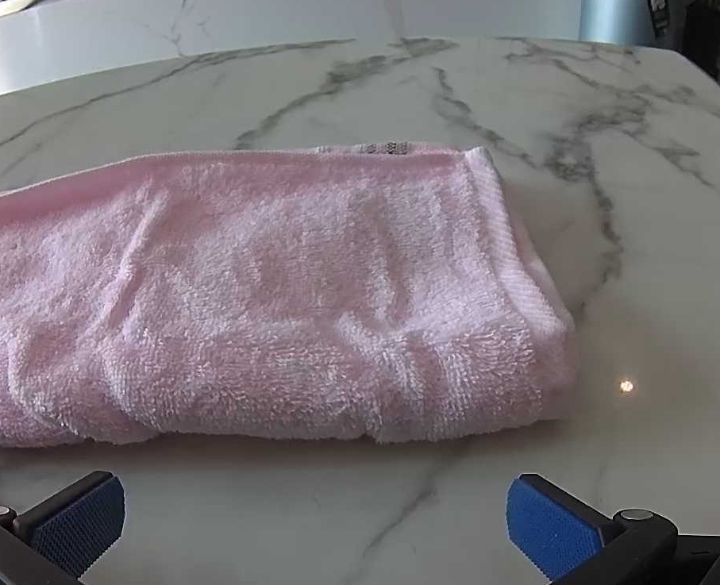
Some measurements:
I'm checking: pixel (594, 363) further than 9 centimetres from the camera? Yes.
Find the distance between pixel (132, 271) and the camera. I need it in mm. 217 millimetres.
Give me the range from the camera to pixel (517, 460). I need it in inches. 7.2 inches.
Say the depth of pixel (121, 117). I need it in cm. 39.4 centimetres.
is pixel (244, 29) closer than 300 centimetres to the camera Yes.
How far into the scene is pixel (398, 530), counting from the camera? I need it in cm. 16.7 centimetres.
